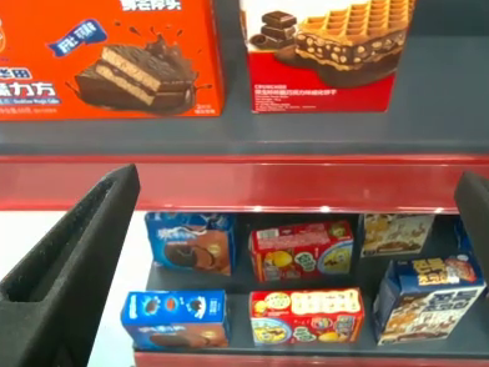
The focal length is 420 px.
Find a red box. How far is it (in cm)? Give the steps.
Position in the image: (298, 315)
Edges: (251, 317), (363, 315)
Span in pixels = sqrt((363 - 251)^2 + (317 - 315)^2) = 112 px
Actual span ≈ 14.0 cm
Depth = focal length * actual span / span in pixels = 420 * 14.0 / 112 = 52.5 cm
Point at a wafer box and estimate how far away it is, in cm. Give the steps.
Position in the image: (323, 24)
Edges: (246, 44), (404, 44)
Span in pixels = 404 - 246 = 158 px
Actual span ≈ 9.3 cm
Depth = focal length * actual span / span in pixels = 420 * 9.3 / 158 = 24.7 cm
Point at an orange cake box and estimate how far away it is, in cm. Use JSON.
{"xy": [62, 46], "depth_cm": 25.0}
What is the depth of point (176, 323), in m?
0.525
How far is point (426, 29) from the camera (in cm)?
35.9
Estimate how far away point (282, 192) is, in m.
0.276
